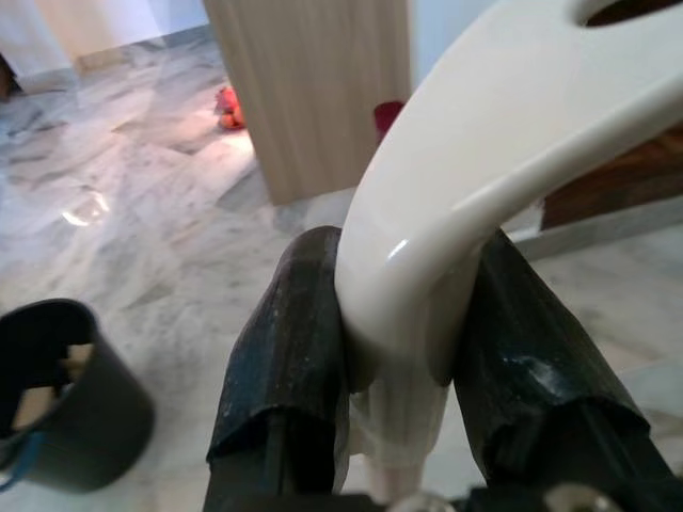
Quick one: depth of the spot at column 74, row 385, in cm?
72.9 cm, roughly.
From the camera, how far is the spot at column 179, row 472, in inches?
Approximately 33.1 in.
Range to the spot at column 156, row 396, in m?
That's 0.921 m.
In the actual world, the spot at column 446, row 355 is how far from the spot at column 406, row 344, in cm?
About 1.0 cm apart.
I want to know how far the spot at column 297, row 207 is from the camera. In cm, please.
It's 128.6 cm away.
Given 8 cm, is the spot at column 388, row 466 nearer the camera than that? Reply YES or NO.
NO
